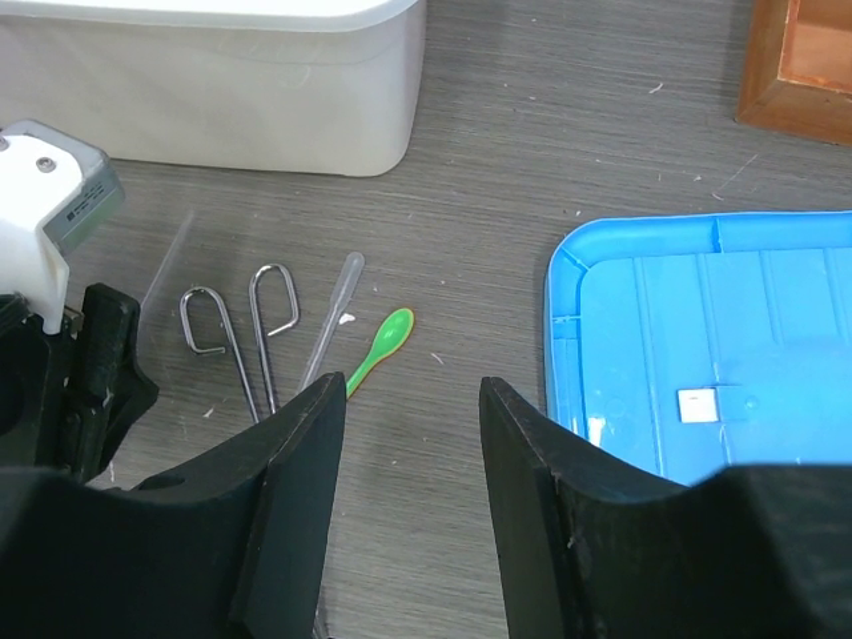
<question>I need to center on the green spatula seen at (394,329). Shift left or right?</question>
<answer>Left</answer>
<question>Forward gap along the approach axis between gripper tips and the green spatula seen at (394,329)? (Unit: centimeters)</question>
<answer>12.9 centimeters</answer>
